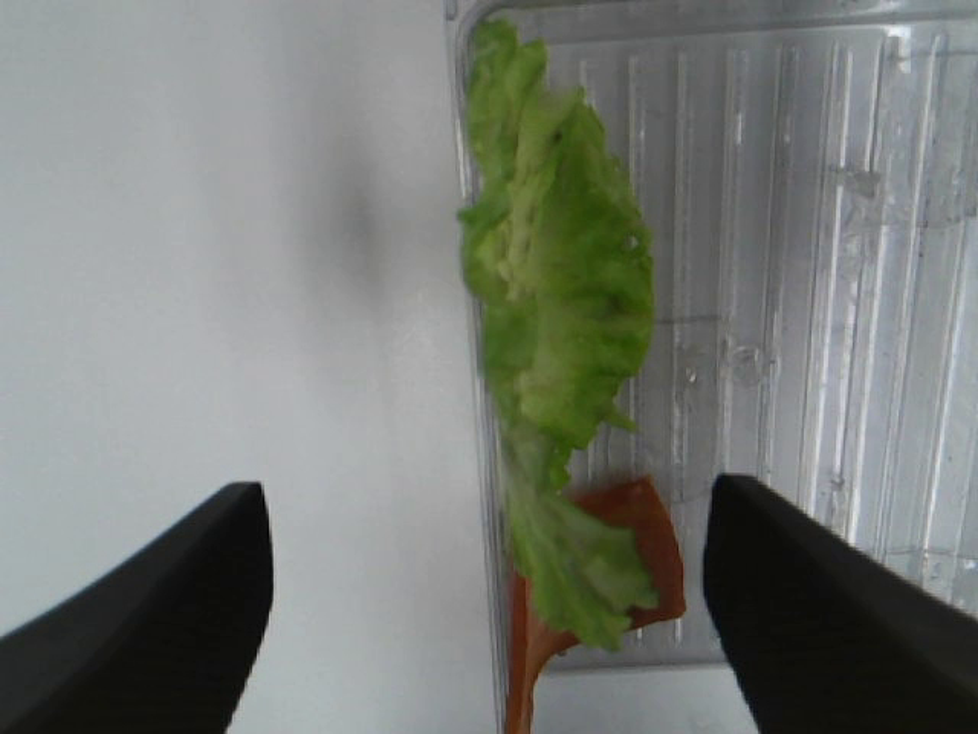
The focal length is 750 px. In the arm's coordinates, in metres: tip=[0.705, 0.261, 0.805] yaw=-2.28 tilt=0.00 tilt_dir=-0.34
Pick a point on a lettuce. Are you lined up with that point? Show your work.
Lettuce: at (558, 306)
Going straight down, the gripper lands at: (482, 353)
Gap right in the picture ~ 0.018 m
Gap up in the picture ~ 0.016 m
Picture right, in the arm's axes = (cos(yaw), sin(yaw)) = (cos(-2.28), sin(-2.28)) = (-0.651, -0.759)
Picture up, in the arm's axes = (-sin(yaw), cos(yaw)) = (0.759, -0.651)
Move = gap right * picture right + gap up * picture up = 0.018 * (-0.651, -0.759) + 0.016 * (0.759, -0.651) = (0.000, -0.024) m
Target = tip + move = (0.705, 0.261) + (0.000, -0.024) = (0.705, 0.237) m
Distance to move = sqrt(0.000**2 + (-0.024)**2) = 0.024 m
Lined up (within 0.02 m)? 0.024 >= 0.02, so no
